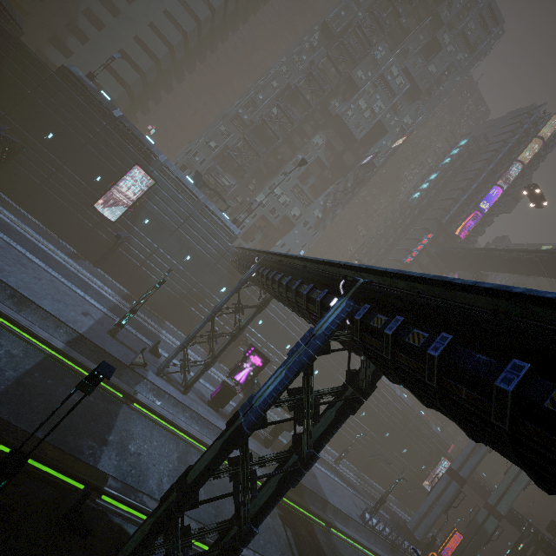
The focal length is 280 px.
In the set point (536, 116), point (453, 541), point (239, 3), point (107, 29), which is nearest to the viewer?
point (107, 29)

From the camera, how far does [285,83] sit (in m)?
47.0

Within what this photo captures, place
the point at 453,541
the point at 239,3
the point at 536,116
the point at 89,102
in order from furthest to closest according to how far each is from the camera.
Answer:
the point at 536,116, the point at 453,541, the point at 239,3, the point at 89,102

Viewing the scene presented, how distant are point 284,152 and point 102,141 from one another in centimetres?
2907

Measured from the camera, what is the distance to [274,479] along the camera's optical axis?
31.4 ft

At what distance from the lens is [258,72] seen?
7656 centimetres

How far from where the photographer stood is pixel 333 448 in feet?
142

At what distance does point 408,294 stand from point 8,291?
69.4 feet

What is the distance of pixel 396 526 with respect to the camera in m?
34.2

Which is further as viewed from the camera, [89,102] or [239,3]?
[239,3]

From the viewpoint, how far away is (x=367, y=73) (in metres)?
48.4

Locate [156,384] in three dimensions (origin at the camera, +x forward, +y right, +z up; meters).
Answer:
(19.61, -8.55, -7.51)

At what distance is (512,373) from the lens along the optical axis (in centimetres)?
434

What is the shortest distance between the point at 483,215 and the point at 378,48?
3790cm

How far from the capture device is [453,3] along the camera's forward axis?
5294cm

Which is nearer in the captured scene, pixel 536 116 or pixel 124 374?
pixel 124 374

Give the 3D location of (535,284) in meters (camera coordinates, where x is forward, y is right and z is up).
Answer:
(66.56, 61.67, -1.56)

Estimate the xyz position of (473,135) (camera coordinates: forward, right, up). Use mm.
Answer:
(71938, 50469, 36980)

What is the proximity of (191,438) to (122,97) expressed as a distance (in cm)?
4768

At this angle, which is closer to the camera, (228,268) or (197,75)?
(228,268)

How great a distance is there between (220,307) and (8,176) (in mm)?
25771

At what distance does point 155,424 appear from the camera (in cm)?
1781

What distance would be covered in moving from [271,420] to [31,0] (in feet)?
202
